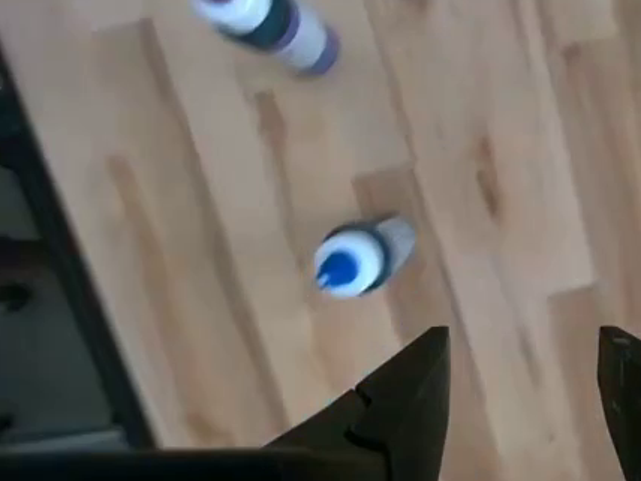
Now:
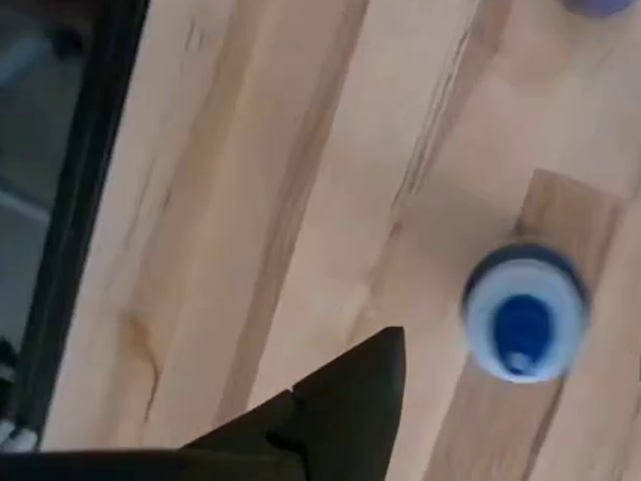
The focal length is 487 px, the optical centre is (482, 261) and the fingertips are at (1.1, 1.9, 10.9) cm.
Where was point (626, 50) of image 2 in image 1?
[351, 82]
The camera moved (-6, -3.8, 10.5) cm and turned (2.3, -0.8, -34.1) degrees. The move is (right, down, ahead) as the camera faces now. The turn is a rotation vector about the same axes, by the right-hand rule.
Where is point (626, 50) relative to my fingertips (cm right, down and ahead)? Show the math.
Match in image 1: (351, 82)
Lens distortion: small
Corrected for the turn = (351, 82) rotated by (-2.3, 0.8, 34.1) degrees = (475, 63)
Shift in x = 475 - 626 = -151 px
Pixels from centre = 475 - 482 = -7 px
Depth = (focal length · move right - pixels from centre · move ahead) / shift = (487 · (-6) - (-7) · 10.5) / (-151) = (-2922 - (-73.5)) / (-151) = -2848.5 / (-151) = 18.9 cm
Right of the camera = (x - centre x) · depth / focal length = (626 - 482) · 18.9 / 487 = 5.6 cm
Down from the camera = (y - centre y) · depth / focal length = (50 - 261) · 18.9 / 487 = -8.2 cm
From the fingertips = (right, down, depth) - fingertips = (5.6, -8.2, 18.9) - (1.1, 1.9, 10.9) = (4.5, -10.1, 8.0) cm
Between the fingers? no
